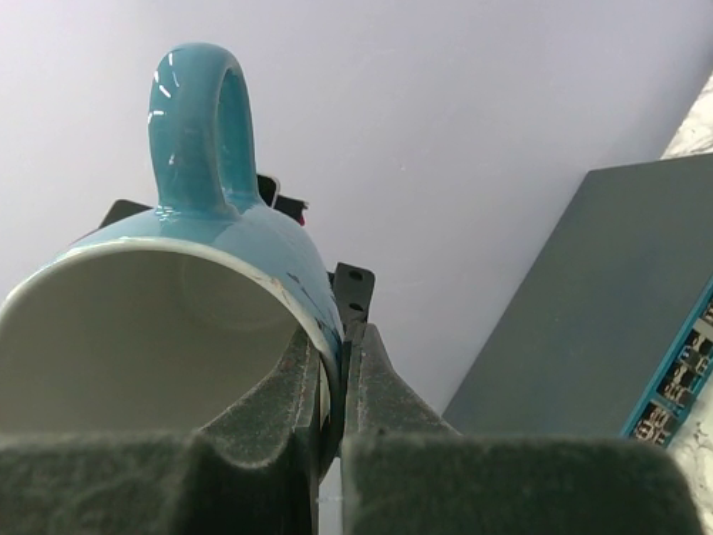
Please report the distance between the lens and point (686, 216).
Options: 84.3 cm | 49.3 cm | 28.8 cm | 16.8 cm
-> 49.3 cm
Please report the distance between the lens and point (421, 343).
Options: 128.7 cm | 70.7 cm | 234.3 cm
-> 70.7 cm
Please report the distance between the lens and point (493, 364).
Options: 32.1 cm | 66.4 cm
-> 66.4 cm
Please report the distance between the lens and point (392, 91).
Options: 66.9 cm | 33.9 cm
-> 66.9 cm
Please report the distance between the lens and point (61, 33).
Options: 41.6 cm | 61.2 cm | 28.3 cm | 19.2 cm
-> 61.2 cm
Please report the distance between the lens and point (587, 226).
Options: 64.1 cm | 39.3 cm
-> 64.1 cm
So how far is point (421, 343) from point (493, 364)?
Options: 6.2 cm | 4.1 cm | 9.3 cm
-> 9.3 cm
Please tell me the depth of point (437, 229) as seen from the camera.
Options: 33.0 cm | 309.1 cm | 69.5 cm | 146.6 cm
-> 69.5 cm
